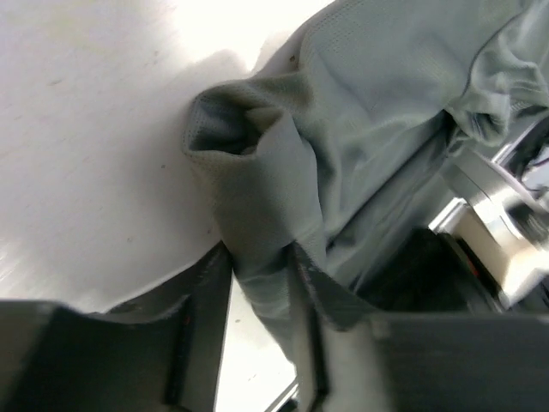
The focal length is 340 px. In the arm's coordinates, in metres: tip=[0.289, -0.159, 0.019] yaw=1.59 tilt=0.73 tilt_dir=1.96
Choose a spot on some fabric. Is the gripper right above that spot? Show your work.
Fabric: pixel (321, 156)
Where the gripper would land: (259, 248)
Offset right in the picture ≈ 0.037 m
Offset up in the picture ≈ 0.031 m
Picture right, in the arm's axes = (cos(yaw), sin(yaw)) = (cos(1.59), sin(1.59)) = (-0.019, 1.000)
Picture up, in the arm's axes = (-sin(yaw), cos(yaw)) = (-1.000, -0.019)
Move = offset right × picture right + offset up × picture up = 0.037 × (-0.019, 1.000) + 0.031 × (-1.000, -0.019) = (-0.032, 0.036) m
New position = tip + move = (0.289, -0.159) + (-0.032, 0.036) = (0.257, -0.123) m
Distance to move = √((-0.032)² + 0.036²) = 0.048 m
Lined up (within 0.02 m)? 0.048 ≥ 0.02, so no
